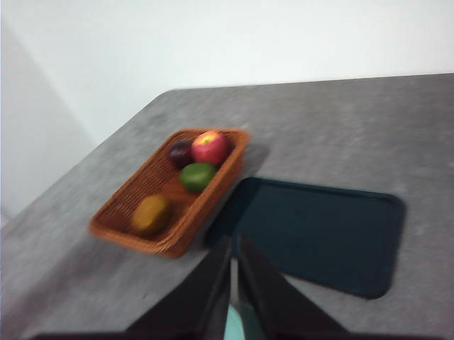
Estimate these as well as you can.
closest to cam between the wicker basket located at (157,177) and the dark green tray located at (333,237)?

the dark green tray

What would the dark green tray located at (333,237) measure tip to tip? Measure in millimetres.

266 mm

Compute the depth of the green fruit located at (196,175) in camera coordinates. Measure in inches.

21.8 in

